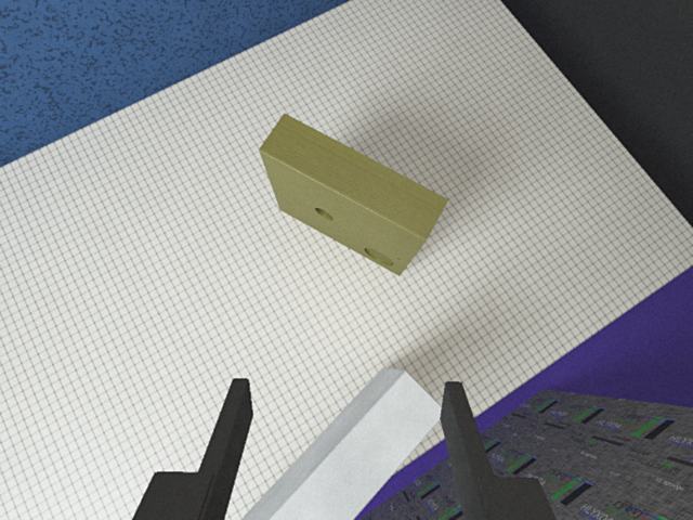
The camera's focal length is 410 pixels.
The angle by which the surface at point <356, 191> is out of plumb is 90°.
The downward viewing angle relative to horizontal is 76°.
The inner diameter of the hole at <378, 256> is 3.7cm.
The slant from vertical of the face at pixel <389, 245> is 0°.
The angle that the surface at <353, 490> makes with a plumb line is 90°.
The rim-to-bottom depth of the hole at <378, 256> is 0.3cm.
